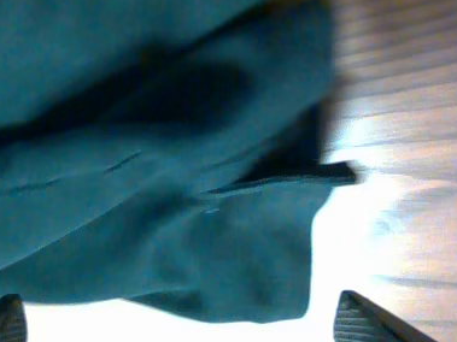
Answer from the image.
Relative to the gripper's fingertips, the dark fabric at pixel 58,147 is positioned 4.7 centimetres left, 1.9 centimetres up and 7.4 centimetres forward.
